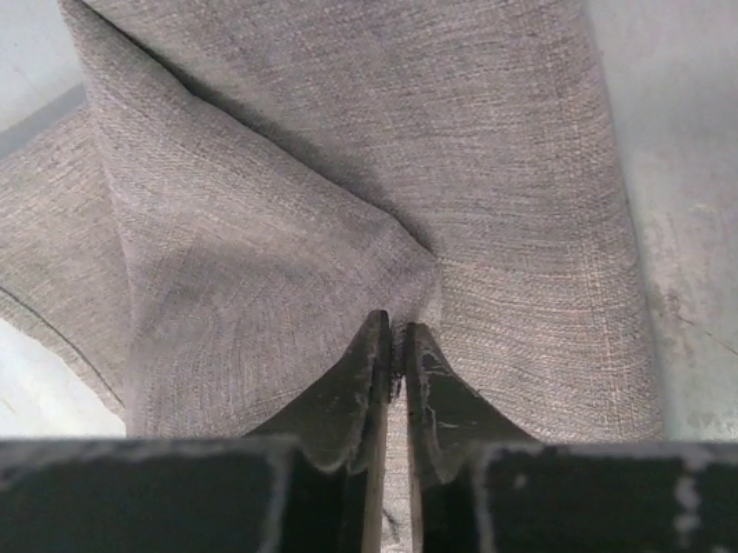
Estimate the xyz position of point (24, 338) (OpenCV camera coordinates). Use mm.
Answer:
(-153, 27, 272)

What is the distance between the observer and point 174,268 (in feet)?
0.624

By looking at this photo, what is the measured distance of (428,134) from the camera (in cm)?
14.0

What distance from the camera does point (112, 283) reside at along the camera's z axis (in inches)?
8.77

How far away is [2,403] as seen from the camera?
0.316 meters

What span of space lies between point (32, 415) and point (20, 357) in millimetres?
45

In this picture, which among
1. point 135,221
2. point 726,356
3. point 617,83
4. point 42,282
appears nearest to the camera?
point 617,83

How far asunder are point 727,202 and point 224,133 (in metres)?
0.121

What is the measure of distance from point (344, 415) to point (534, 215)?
0.254 ft

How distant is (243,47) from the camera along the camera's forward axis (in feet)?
0.466

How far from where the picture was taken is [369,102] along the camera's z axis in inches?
5.55

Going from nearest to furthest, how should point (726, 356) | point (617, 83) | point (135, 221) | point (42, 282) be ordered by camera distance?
point (617, 83) < point (726, 356) < point (135, 221) < point (42, 282)

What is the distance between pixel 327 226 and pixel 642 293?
0.272ft

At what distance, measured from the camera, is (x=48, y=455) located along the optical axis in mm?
35

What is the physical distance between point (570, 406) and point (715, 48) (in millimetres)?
99

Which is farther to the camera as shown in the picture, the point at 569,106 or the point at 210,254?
the point at 210,254

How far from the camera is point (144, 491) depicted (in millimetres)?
33

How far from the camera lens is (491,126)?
0.436ft

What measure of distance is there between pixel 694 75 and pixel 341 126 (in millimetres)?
80

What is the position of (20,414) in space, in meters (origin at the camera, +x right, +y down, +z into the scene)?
(-0.179, 0.071, 0.316)

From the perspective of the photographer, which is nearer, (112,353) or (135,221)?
(135,221)

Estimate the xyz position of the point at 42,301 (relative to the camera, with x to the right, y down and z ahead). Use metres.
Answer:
(-0.125, 0.009, 0.236)

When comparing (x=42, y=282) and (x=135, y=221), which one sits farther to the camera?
(x=42, y=282)
